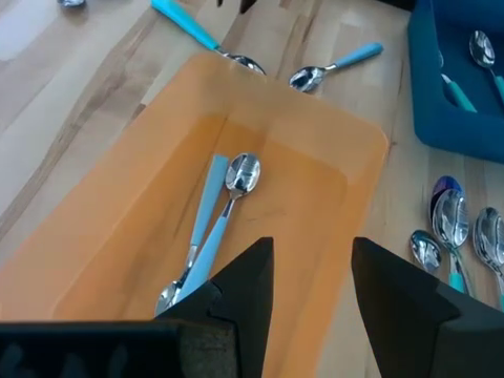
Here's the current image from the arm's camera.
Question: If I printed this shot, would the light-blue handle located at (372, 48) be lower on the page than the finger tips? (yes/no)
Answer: No.

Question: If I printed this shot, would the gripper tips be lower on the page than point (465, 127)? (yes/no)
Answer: Yes.

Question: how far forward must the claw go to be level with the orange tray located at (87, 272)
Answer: 12.5 cm.

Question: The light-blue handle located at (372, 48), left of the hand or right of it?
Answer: Right.

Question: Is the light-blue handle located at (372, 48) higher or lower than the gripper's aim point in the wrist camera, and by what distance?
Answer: Up 8.1 cm.

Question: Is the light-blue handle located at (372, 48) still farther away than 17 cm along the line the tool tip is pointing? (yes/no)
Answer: Yes.

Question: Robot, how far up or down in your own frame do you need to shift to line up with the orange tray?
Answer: Down 9.0 cm.

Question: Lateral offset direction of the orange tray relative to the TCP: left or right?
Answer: Left.

